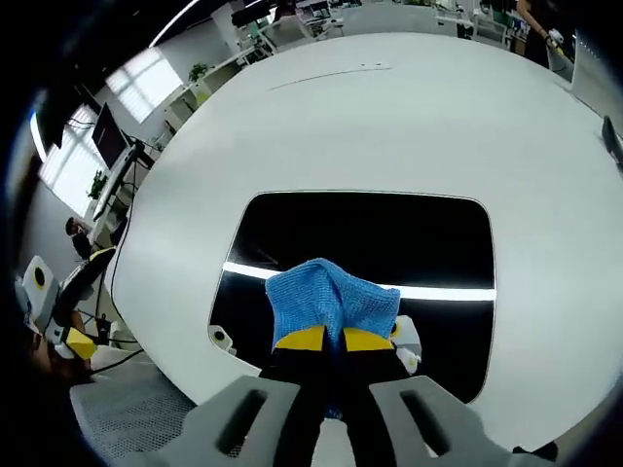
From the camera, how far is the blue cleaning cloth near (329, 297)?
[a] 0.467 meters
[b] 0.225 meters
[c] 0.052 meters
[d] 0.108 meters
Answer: d
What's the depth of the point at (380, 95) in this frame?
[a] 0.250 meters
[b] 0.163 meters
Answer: a
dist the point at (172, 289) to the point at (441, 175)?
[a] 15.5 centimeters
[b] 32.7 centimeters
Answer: b
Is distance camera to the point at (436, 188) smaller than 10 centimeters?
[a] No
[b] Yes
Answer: a
